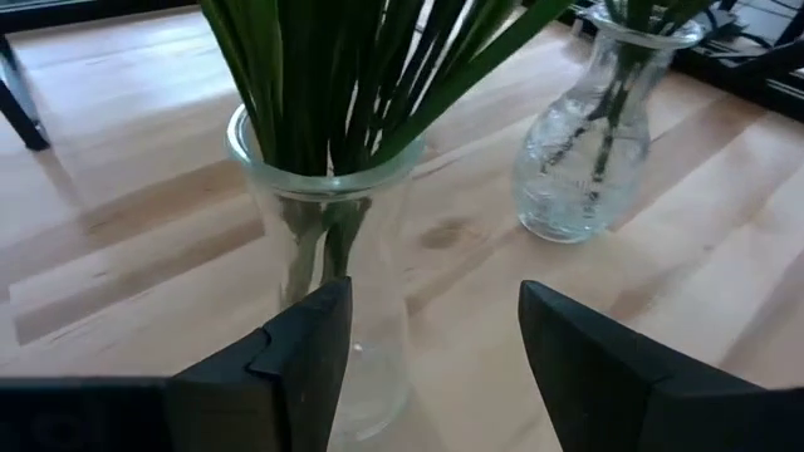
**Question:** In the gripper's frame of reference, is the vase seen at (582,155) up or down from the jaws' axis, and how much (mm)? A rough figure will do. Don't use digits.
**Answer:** Up: sixteen millimetres

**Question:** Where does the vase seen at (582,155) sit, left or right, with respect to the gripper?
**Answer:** Right

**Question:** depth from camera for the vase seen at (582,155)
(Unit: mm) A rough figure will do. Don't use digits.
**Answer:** Two hundred thirty-three millimetres

